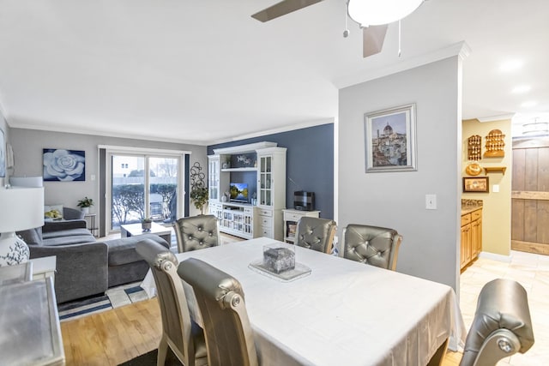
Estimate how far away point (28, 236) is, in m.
2.908
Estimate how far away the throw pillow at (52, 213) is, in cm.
504.7
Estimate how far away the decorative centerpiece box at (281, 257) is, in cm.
173.0
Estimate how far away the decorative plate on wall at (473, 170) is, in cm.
462.9
